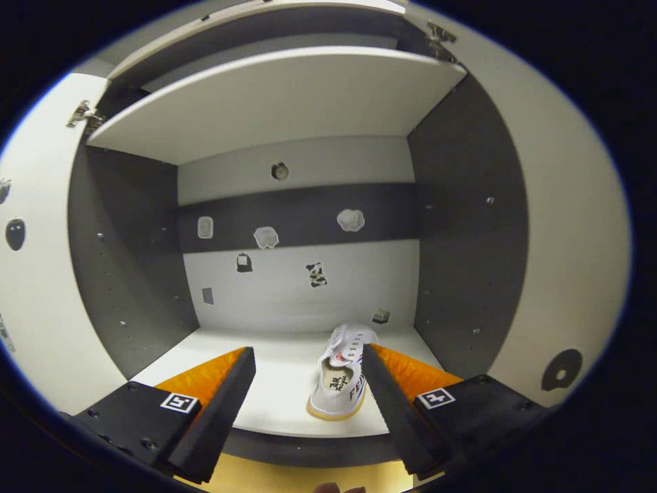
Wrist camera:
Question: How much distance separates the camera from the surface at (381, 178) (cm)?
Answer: It's roughly 38.1cm from the lens.

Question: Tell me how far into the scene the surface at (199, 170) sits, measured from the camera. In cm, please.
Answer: That's 37.8cm.

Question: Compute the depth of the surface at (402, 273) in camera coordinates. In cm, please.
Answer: 40.2cm.

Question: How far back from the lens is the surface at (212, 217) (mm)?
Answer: 391mm.

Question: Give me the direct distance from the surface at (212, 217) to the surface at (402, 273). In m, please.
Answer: The distance is about 0.395m.

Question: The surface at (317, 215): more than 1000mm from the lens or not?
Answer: no

